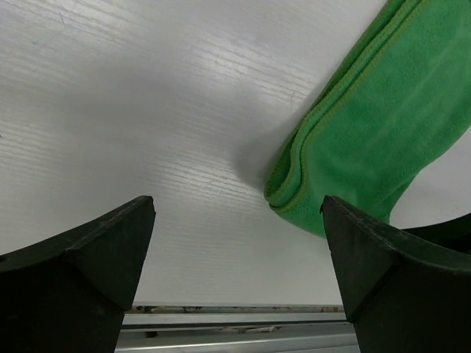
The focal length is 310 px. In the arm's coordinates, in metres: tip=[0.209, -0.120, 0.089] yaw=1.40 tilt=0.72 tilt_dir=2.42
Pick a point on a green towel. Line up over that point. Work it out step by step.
Green towel: pixel (420, 76)
Going straight down, the gripper lands at: (194, 160)
Gap right in the image ≈ 0.198 m
Gap up in the image ≈ 0.057 m
Image right, in the arm's axes = (cos(yaw), sin(yaw)) = (cos(1.40), sin(1.40)) = (0.170, 0.985)
Image up, in the arm's axes = (-sin(yaw), cos(yaw)) = (-0.985, 0.170)
Move = gap right × image right + gap up × image up = 0.198 × (0.170, 0.985) + 0.057 × (-0.985, 0.170) = (-0.022, 0.205) m
Goal = tip + move = (0.209, -0.120) + (-0.022, 0.205) = (0.187, 0.085) m
Length of the move = √((-0.022)² + 0.205²) = 0.206 m
Already lined up (within 0.02 m)? 0.206 ≥ 0.02, so no
